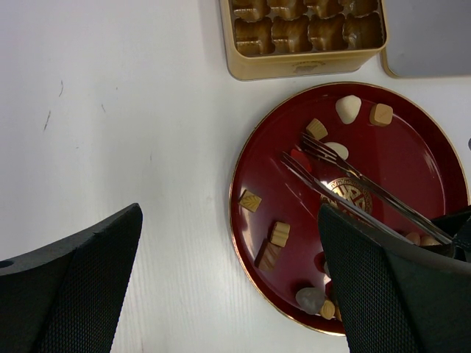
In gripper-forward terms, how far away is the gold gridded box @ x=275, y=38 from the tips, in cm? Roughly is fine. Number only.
28
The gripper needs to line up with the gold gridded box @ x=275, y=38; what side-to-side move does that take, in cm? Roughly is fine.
5 to the right
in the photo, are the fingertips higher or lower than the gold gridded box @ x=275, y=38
lower
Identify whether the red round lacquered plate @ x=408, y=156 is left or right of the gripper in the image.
right
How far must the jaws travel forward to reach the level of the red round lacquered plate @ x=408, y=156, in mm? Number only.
179
